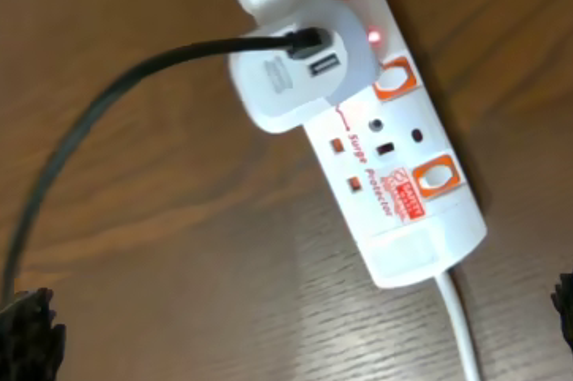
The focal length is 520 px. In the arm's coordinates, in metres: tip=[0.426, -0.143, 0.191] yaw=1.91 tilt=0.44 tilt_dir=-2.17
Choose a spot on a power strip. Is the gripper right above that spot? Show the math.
Power strip: pixel (396, 190)
Where the gripper would land: (382, 171)
Error right in the image ≈ 0.007 m
Error up in the image ≈ -0.009 m
Image right, in the arm's axes = (cos(yaw), sin(yaw)) = (cos(1.91), sin(1.91)) = (-0.333, 0.943)
Image up, in the arm's axes = (-sin(yaw), cos(yaw)) = (-0.943, -0.333)
Move = error right × image right + error up × image up = 0.007 × (-0.333, 0.943) + (-0.009) × (-0.943, -0.333) = (0.006, 0.010) m
New position = tip + move = (0.426, -0.143) + (0.006, 0.010) = (0.432, -0.133) m
Distance to move = √(0.006² + 0.010²) = 0.012 m
Lined up (within 0.02 m)? 0.012 < 0.02, so yes
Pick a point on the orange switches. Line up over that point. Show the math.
Orange switches: pixel (394, 84)
Where the gripper would land: (382, 171)
Error right in the image ≈ 0.005 m
Error up in the image ≈ 0.045 m
Image right, in the arm's axes = (cos(yaw), sin(yaw)) = (cos(1.91), sin(1.91)) = (-0.333, 0.943)
Image up, in the arm's axes = (-sin(yaw), cos(yaw)) = (-0.943, -0.333)
Move = error right × image right + error up × image up = 0.005 × (-0.333, 0.943) + 0.045 × (-0.943, -0.333) = (-0.044, -0.010) m
New position = tip + move = (0.426, -0.143) + (-0.044, -0.010) = (0.382, -0.153) m
Distance to move = √((-0.044)² + (-0.010)²) = 0.045 m
Already lined up (within 0.02 m)? 0.045 ≥ 0.02, so no
